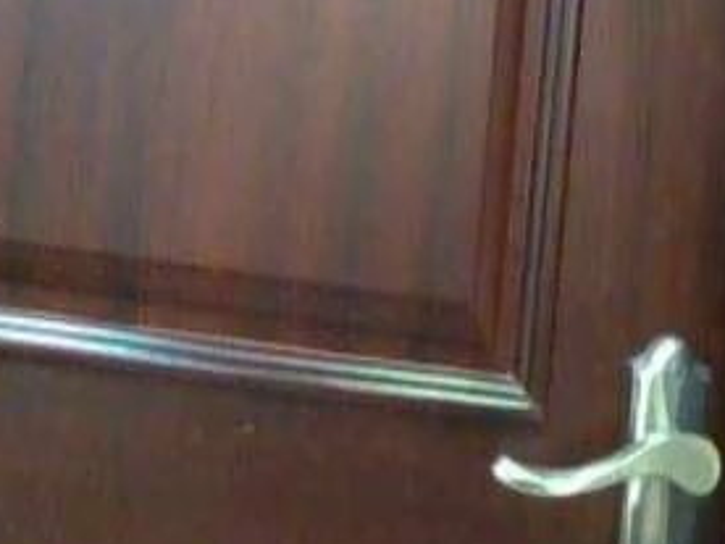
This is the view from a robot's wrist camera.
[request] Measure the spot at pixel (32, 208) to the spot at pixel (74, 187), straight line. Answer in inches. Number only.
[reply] 1
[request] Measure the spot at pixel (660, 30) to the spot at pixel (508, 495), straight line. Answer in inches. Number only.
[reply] 8
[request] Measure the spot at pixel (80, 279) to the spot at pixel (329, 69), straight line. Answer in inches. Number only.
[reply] 6
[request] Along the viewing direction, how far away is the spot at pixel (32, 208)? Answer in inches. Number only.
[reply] 18
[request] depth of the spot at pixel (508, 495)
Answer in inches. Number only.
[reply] 19
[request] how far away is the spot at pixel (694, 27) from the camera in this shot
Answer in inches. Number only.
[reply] 19
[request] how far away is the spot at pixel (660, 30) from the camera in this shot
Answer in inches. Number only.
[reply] 19
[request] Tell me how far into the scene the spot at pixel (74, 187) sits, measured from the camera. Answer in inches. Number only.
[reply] 19
